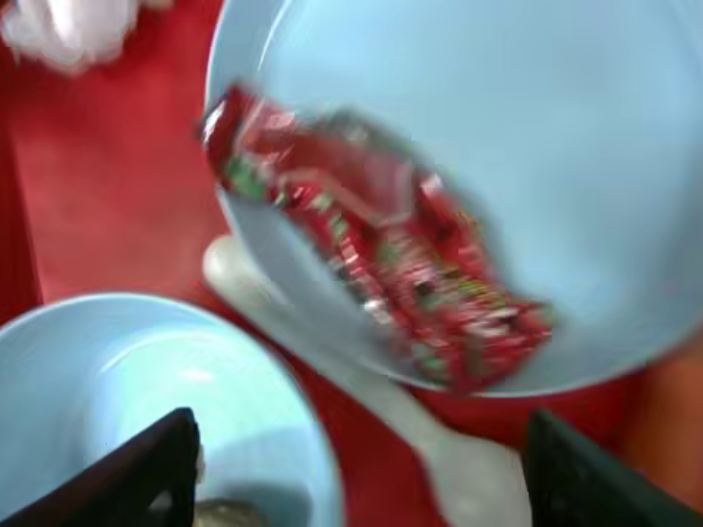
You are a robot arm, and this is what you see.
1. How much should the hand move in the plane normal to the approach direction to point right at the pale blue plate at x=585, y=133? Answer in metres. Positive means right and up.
+0.084, +0.038
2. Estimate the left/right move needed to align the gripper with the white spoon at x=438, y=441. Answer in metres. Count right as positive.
+0.028
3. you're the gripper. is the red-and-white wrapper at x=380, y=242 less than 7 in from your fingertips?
Yes.
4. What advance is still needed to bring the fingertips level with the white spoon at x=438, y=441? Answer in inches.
2.4
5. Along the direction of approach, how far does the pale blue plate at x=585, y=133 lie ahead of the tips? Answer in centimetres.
11.3
